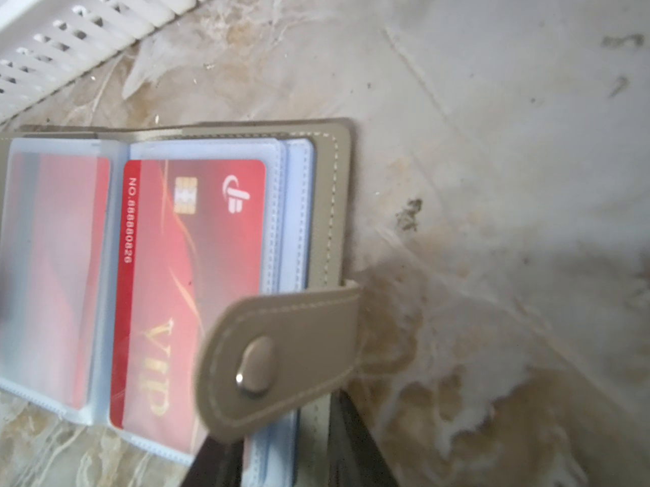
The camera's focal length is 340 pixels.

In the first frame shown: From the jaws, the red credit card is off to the left as seen in the photo.
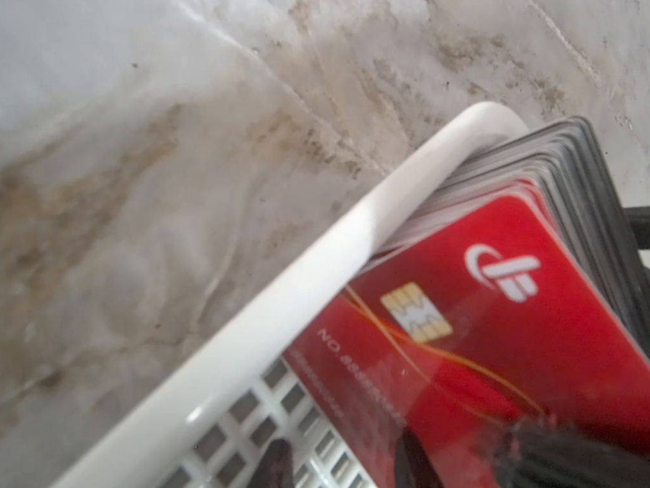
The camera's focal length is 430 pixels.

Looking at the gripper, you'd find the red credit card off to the right in this shot.
